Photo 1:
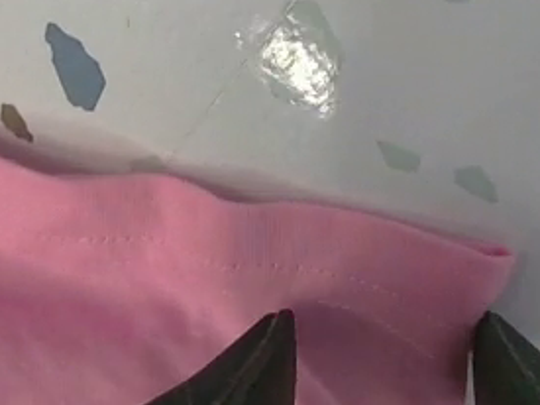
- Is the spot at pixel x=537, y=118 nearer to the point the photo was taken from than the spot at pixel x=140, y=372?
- Yes.
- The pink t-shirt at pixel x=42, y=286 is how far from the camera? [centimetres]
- 16.1 cm.
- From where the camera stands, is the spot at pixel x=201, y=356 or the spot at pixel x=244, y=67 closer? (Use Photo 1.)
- The spot at pixel x=244, y=67.
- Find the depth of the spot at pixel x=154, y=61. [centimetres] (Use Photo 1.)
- 14.1 cm.
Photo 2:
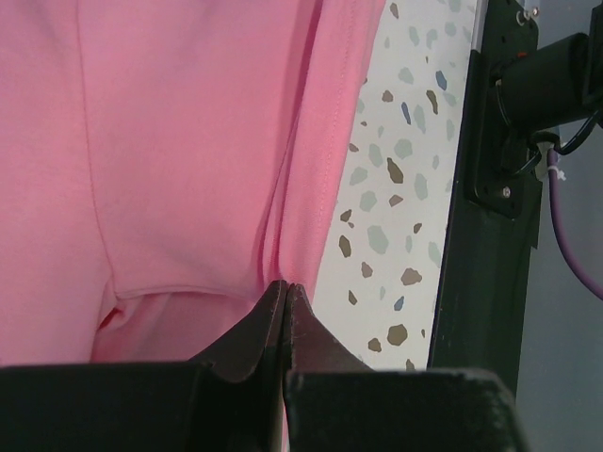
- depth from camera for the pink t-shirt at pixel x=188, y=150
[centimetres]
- 16.2 cm.
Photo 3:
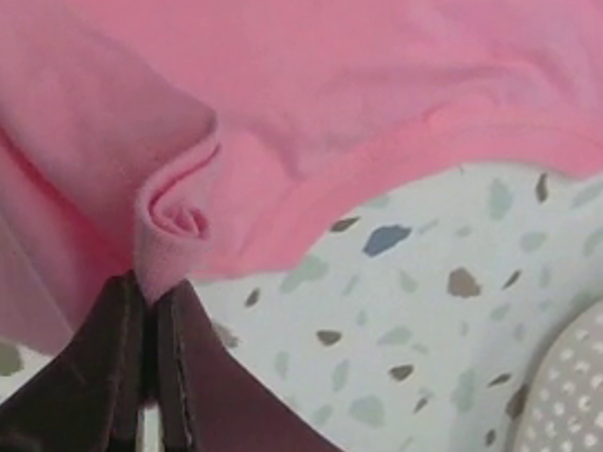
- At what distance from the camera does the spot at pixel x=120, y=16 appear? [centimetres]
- 27.7 cm.
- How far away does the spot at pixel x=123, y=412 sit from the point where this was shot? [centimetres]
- 9.0 cm.
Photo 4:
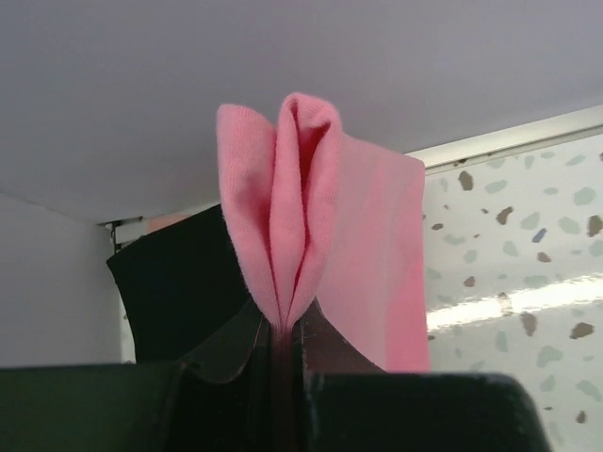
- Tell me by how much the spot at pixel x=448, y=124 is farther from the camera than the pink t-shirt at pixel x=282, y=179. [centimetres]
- 23.7 cm.
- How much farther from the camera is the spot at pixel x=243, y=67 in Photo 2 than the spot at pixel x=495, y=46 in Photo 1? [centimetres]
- 5.0 cm.
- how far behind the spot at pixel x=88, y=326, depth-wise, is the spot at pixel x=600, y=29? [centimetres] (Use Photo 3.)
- 25.3 cm.
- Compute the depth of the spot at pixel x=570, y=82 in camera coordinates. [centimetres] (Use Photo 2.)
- 25.7 cm.
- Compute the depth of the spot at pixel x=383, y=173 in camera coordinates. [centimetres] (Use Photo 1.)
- 13.7 cm.
